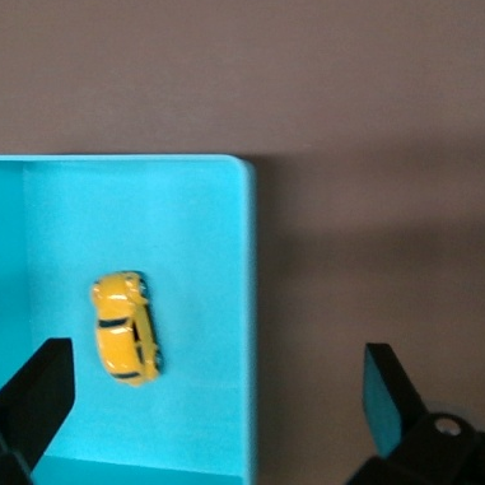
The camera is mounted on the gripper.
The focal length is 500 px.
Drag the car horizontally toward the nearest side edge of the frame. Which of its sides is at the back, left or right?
right

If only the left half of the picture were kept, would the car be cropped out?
no

